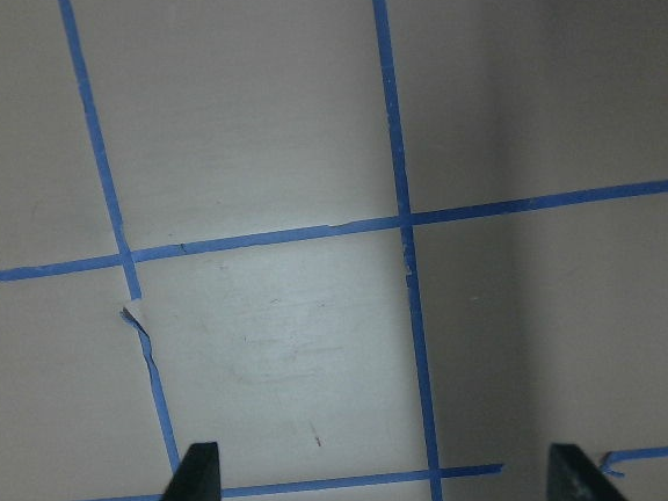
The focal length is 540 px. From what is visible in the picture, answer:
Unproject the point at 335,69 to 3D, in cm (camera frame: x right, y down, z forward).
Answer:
(0.1, -14.1, 42.3)

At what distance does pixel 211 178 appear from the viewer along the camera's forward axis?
44.7 centimetres

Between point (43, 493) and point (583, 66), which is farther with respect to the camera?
point (43, 493)

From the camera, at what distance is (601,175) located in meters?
0.429

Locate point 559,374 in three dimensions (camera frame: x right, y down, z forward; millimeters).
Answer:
(197, 108, 466)

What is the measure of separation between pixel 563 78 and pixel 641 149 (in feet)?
0.278

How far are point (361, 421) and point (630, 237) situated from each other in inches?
10.96

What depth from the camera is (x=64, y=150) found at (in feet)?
1.473

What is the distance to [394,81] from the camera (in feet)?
1.387

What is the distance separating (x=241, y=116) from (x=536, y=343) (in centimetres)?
31.3

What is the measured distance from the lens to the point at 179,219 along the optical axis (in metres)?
0.456

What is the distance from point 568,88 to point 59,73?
0.402m

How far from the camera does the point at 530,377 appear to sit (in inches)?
18.45

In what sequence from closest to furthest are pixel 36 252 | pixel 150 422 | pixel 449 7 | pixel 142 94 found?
pixel 449 7
pixel 142 94
pixel 36 252
pixel 150 422

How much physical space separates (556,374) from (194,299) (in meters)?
0.323

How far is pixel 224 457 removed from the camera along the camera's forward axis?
0.503 m

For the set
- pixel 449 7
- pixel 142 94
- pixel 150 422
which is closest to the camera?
pixel 449 7

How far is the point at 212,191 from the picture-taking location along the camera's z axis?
44.9cm

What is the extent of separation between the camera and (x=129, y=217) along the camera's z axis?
458mm

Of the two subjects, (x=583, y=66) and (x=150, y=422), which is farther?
(x=150, y=422)

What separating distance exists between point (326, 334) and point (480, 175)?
0.613 feet

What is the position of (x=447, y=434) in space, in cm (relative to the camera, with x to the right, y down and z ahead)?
(10.3, 16.7, 48.5)

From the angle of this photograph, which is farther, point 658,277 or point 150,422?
point 150,422
